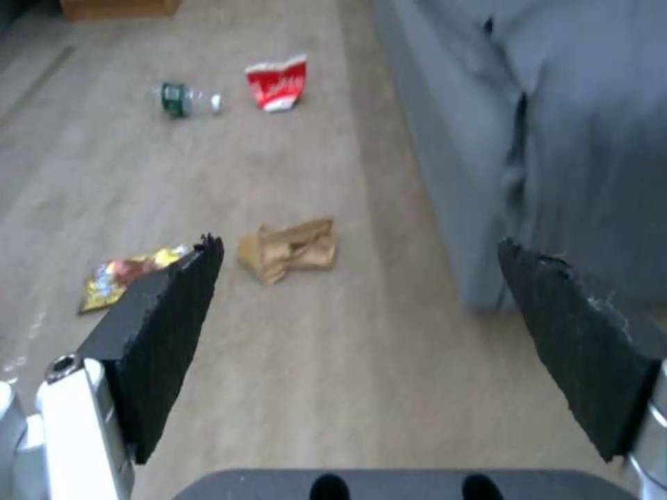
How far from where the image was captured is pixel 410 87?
2.431 ft

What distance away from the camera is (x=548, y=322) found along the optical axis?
0.317 feet

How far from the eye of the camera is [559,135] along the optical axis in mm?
317

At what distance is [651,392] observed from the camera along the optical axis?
0.071 metres

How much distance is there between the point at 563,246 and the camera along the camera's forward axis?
0.385 m

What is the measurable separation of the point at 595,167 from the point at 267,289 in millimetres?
470

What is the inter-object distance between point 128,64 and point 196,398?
3.299 feet

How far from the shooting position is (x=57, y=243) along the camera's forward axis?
663 millimetres

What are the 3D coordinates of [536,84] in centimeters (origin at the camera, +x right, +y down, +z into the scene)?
(19.3, -12.0, 32.0)

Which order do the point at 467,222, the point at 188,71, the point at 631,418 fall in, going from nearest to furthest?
the point at 631,418 < the point at 467,222 < the point at 188,71

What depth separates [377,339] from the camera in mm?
535

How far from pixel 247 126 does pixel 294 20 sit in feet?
1.972

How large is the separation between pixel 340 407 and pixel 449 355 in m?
0.179

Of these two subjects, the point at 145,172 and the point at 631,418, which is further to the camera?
the point at 145,172

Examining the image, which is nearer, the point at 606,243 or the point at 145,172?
the point at 606,243

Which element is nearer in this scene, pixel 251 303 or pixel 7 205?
pixel 251 303

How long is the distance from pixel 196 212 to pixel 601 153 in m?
0.665

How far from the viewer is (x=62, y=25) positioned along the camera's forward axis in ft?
4.293

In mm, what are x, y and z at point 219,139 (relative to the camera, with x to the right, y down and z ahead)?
(-290, -214, 856)

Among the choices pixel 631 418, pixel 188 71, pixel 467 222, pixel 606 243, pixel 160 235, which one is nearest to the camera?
pixel 631 418

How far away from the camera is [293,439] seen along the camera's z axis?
45.3 cm

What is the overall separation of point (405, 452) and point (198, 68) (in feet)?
3.469

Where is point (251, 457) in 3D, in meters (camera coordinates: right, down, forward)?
(-0.108, 0.203, 0.441)
